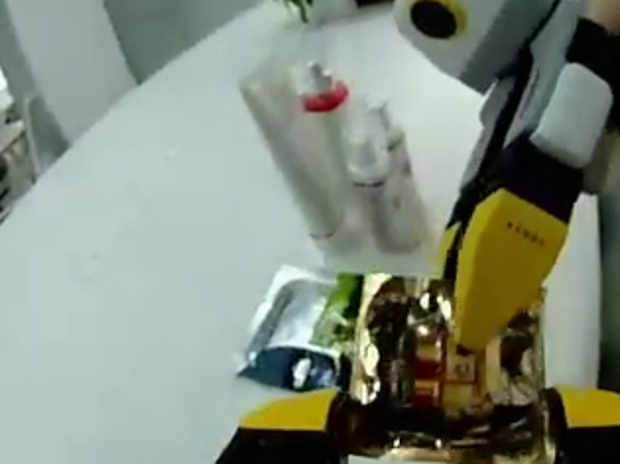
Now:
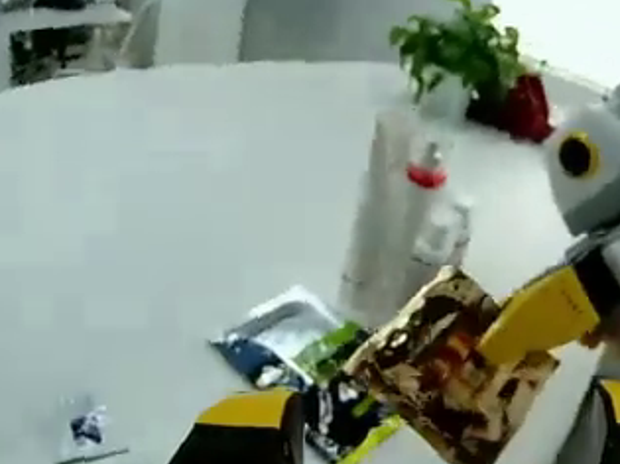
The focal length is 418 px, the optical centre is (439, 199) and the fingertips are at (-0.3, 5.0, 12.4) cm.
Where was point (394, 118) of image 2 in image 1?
[262, 76]
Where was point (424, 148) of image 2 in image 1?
[309, 75]
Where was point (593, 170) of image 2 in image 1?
[462, 22]
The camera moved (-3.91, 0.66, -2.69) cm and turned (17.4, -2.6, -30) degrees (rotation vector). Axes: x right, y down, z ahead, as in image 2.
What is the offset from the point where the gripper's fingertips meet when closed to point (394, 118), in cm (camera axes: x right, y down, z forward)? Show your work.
In image 1: (262, 76)
Lens distortion: too large to triangulate
Estimated depth ≈ 31.0 cm
Right of the camera = (x - centre x) · depth / focal length = (394 - 439) · 31.0 / 418 = -3.3 cm
Down from the camera = (y - centre y) · depth / focal length = (118 - 199) · 31.0 / 418 = -6.0 cm
Offset = (right, down, depth) - fingertips = (-3.3, -6.0, 31.0) - (-0.3, 5.0, 12.4) = (-3.0, -11.0, 18.6) cm
Between the fingers? no
